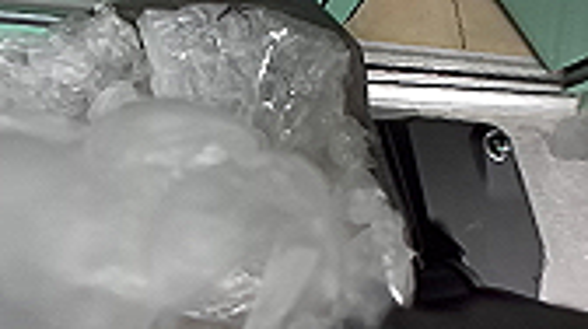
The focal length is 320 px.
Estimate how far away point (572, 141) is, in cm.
112.1
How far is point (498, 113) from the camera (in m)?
1.03
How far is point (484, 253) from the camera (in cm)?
52.7
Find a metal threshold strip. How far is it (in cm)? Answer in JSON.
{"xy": [425, 78], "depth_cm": 92.9}
